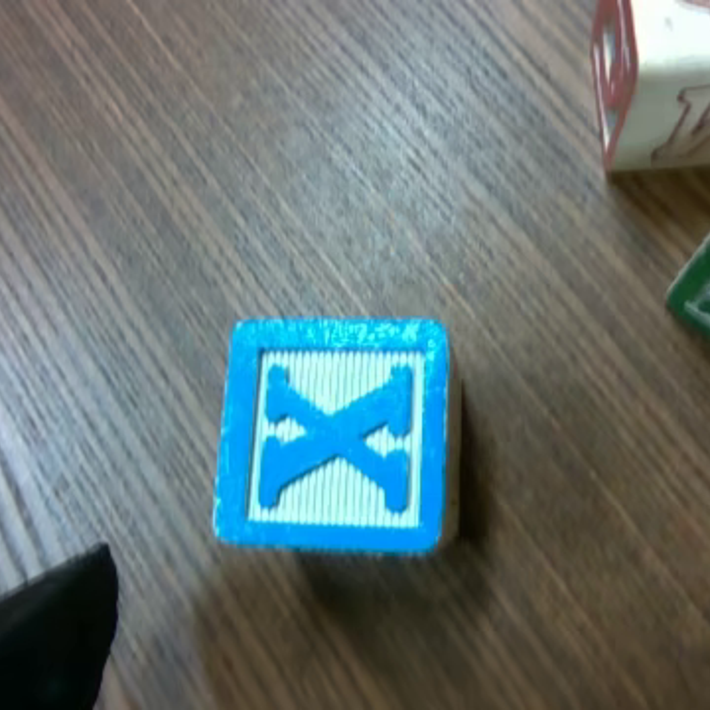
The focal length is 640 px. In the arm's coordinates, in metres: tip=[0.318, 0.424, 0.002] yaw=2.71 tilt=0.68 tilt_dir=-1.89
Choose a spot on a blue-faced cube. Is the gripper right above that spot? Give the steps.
Blue-faced cube: pixel (340, 430)
Where the gripper would land: (424, 581)
Gap right in the picture ~ -0.009 m
Gap up in the picture ~ 0.021 m
Picture right, in the arm's axes = (cos(yaw), sin(yaw)) = (cos(2.71), sin(2.71)) = (-0.908, 0.418)
Picture up, in the arm's axes = (-sin(yaw), cos(yaw)) = (-0.418, -0.908)
Move = gap right * picture right + gap up * picture up = -0.009 * (-0.908, 0.418) + 0.021 * (-0.418, -0.908) = (-0.001, -0.023) m
New position = tip + move = (0.318, 0.424) + (-0.001, -0.023) = (0.317, 0.401) m
Distance to move = sqrt((-0.001)**2 + (-0.023)**2) = 0.023 m
Lined up (within 0.02 m)? 0.023 >= 0.02, so no
